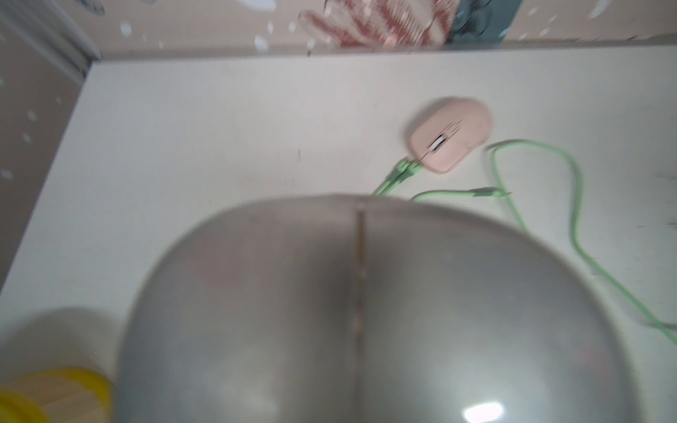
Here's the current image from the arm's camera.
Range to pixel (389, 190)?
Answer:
About 264 millimeters
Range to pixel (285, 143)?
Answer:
About 286 millimeters
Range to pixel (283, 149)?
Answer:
About 283 millimeters
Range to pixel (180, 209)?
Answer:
About 260 millimeters
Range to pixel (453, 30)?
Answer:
About 351 millimeters
